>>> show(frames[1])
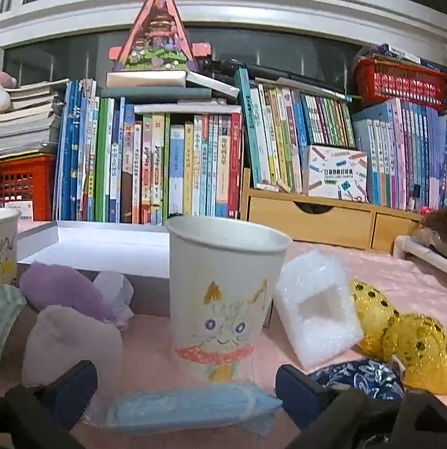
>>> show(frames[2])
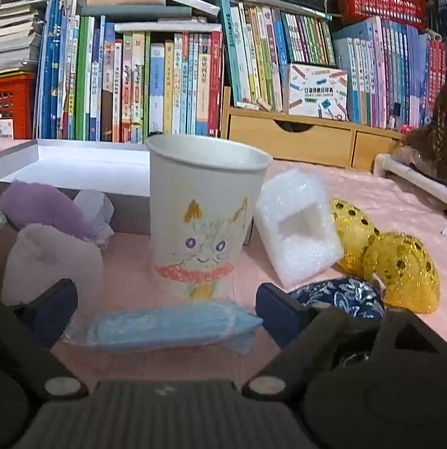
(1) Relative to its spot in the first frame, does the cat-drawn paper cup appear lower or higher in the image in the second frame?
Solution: higher
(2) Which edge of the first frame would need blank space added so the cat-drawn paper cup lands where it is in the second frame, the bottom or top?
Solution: bottom
